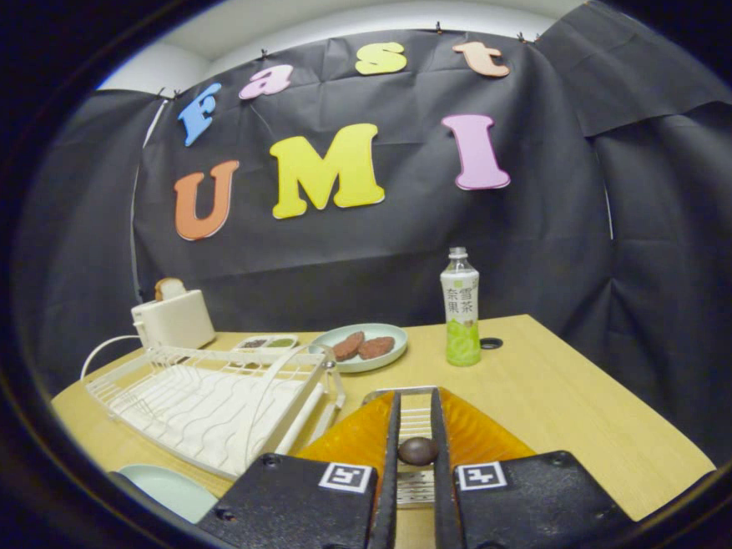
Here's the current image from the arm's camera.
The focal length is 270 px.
I need to know which is nearer the camera, the bottle at (461, 309) or the wooden table at (585, 430). Tell me briefly.

The nearer one is the wooden table.

Work out how far the white dish rack at (209, 400) is from the camera's viewpoint. Tell me briefly.

Somewhere near 33.1 cm.

How far is the white dish rack at (209, 400) away from the bottle at (461, 309)? Tell me briefly.

Somewhere around 44.0 cm.

Quick one: depth of the small tray at (266, 343)? Tell me briefly.

Somewhere near 61.1 cm.

Measure the straight-line distance from the wooden table at (585, 430) to the small tray at (266, 343). Tell me briefly.

It comes to 65.1 cm.

